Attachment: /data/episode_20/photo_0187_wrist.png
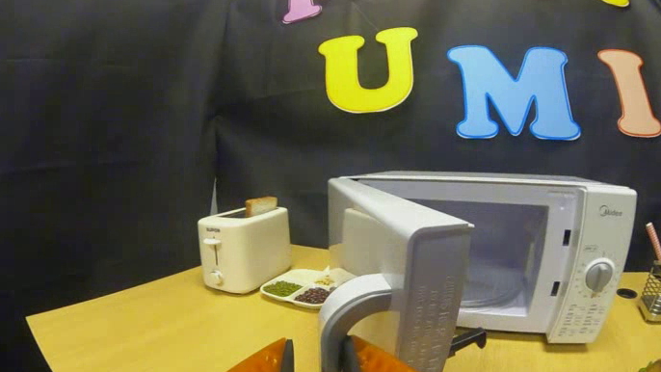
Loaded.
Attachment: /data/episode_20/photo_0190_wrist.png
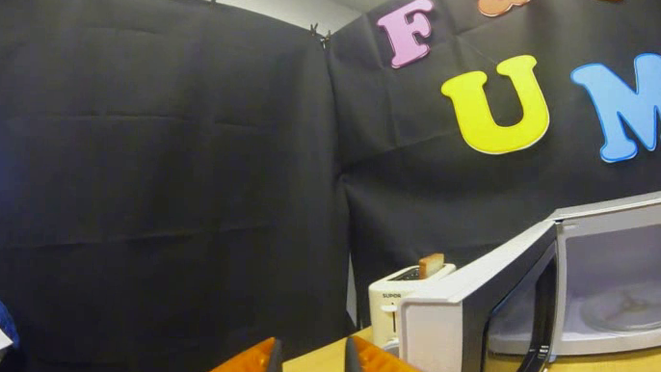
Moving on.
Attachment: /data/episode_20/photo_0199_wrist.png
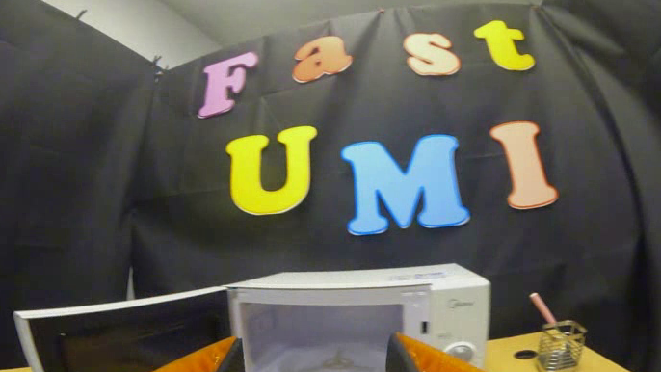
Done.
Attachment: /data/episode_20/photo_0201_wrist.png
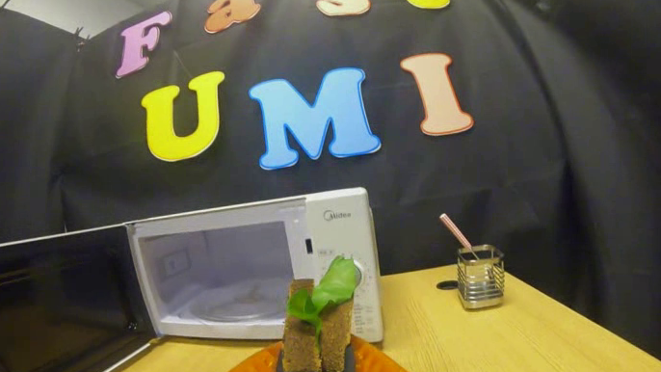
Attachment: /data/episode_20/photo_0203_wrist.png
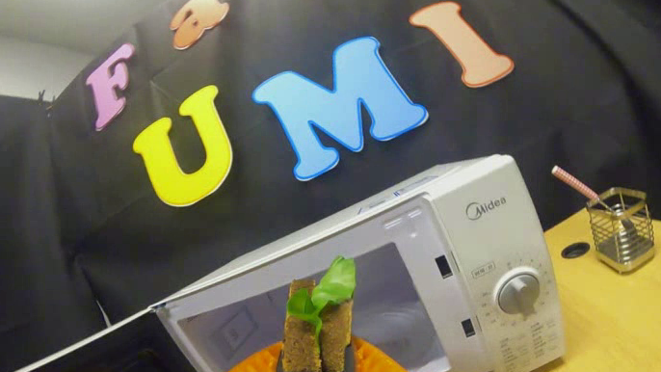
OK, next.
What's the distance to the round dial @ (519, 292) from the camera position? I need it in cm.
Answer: I'd estimate 19.9 cm.
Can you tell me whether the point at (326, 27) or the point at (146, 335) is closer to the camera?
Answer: The point at (146, 335) is closest.
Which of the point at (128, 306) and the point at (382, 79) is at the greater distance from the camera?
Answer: The point at (128, 306), I'd say.
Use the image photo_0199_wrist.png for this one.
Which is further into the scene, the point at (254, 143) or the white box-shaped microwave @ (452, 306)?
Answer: That's the point at (254, 143).
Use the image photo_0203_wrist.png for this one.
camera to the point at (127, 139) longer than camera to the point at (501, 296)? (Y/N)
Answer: Y.
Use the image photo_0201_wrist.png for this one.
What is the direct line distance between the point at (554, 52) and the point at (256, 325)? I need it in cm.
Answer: 100.5 cm or so.
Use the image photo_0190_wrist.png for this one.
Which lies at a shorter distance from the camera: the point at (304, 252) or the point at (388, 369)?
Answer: The point at (388, 369) is closest.
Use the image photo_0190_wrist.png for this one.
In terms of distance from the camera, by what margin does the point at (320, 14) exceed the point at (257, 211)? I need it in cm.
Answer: Just about 104.7 cm.
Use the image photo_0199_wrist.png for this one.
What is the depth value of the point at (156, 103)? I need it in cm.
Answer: Close to 122.5 cm.
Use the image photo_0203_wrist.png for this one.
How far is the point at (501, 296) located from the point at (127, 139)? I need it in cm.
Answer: That's roughly 101.6 cm.
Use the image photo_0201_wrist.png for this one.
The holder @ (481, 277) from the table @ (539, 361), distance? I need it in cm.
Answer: I'd say 21.1 cm.
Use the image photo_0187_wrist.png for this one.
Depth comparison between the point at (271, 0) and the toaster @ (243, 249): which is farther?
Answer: Probably the point at (271, 0).
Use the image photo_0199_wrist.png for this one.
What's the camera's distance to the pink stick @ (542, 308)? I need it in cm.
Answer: The depth is 44.6 cm.
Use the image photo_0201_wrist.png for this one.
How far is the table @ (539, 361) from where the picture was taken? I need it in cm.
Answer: Approximately 23.9 cm.
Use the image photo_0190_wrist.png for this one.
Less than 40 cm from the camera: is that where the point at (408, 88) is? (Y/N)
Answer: N.
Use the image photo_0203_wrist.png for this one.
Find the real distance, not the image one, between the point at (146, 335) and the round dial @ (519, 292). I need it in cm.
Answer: Around 35.2 cm.
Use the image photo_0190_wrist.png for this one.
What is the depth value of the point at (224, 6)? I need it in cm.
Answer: About 103.1 cm from the camera.
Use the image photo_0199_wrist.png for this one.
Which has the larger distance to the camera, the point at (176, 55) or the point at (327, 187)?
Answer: The point at (176, 55) is farther.
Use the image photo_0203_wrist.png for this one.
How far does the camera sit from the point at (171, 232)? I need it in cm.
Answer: Its depth is about 77.8 cm.
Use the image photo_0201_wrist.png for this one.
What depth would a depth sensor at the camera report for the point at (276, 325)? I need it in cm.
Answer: Looks like 42.4 cm.
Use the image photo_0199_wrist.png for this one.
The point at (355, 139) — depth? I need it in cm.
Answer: Roughly 92.8 cm from the viewpoint.
